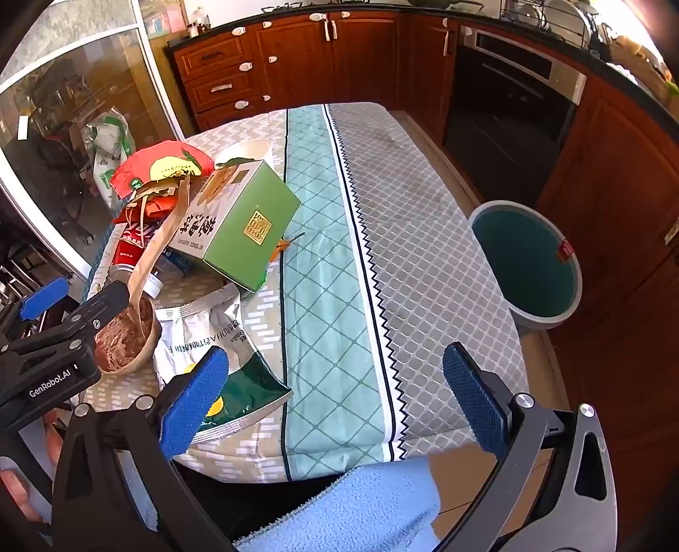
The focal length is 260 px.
<question>Give me the range from the camera to pixel <136, 170>.</question>
<answer>207 millimetres.</answer>
<question>For this image, determine the depth of pixel <231, 113>.</question>
<answer>1162 millimetres.</answer>
<question>How far back from the lens is pixel <518, 323>?</question>
<answer>290 millimetres.</answer>
<question>Which is farther away in this picture, pixel <535, 223> or pixel <232, 85>?</question>
<answer>Pixel <232, 85>.</answer>
<question>Now find how far pixel <518, 323> is from pixel <136, 170>.</question>
<answer>509 millimetres.</answer>
